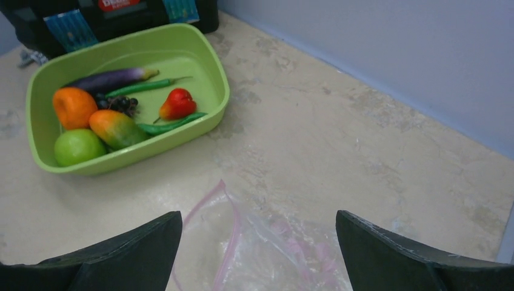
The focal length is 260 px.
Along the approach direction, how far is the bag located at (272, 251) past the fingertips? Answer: 124 millimetres.
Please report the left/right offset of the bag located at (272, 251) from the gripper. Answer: 22 millimetres right.
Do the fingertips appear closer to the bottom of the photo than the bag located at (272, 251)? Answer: No.
